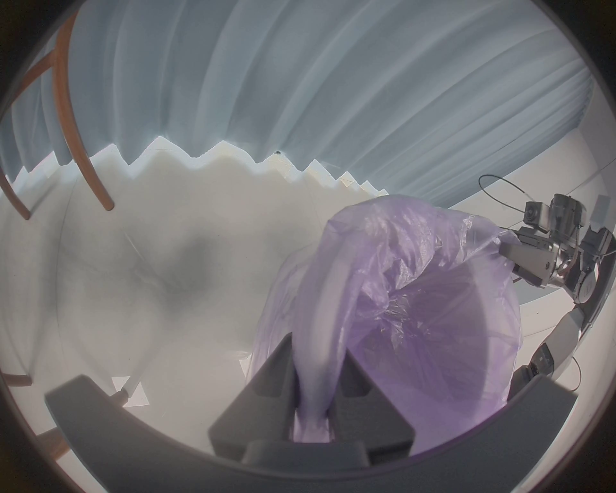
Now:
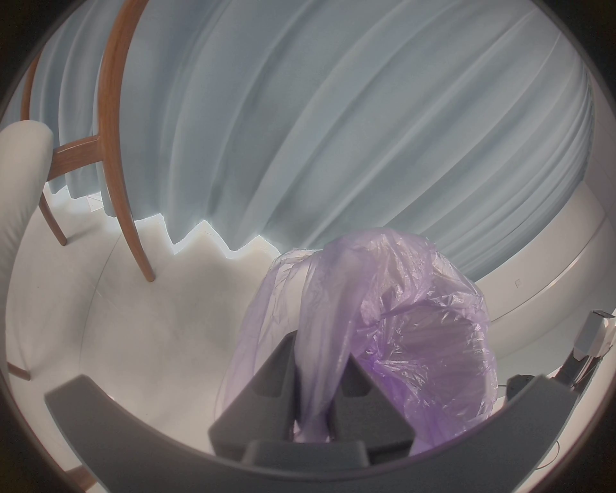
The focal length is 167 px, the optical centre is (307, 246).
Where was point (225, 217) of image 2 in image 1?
[179, 121]
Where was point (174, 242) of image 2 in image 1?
[129, 162]
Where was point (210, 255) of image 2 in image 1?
[171, 169]
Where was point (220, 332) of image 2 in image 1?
[191, 244]
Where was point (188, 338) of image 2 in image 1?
[157, 258]
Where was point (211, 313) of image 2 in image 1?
[178, 226]
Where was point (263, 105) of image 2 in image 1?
out of view
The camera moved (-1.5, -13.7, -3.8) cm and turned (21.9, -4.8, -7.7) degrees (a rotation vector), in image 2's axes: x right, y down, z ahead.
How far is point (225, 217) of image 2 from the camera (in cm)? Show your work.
In image 1: (179, 121)
Lens distortion: too large to triangulate
Depth ~ 47.0 cm
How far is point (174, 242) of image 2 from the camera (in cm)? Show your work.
In image 1: (129, 162)
Lens distortion: too large to triangulate
Depth ~ 41.1 cm
